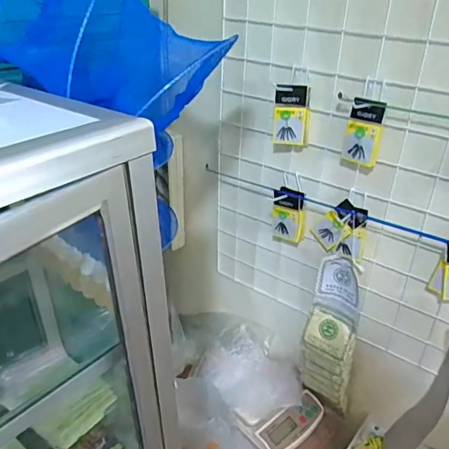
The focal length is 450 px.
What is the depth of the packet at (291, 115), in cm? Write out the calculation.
Edges: (292, 84), (290, 146)
Physical span ~ 10.0 cm
Apparent span = sqrt((292 - 290)**2 + (146 - 84)**2) = 62 px
Distance = focal length * physical span / apparent span = 450 * 10.0 / 62 = 72.6 cm
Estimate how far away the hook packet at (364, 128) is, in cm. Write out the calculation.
Edges: (371, 100), (358, 165)
Physical span ~ 10.0 cm
Apparent span = sqrt((371 - 358)**2 + (165 - 100)**2) = 66 px
Distance = focal length * physical span / apparent span = 450 * 10.0 / 66 = 68.2 cm
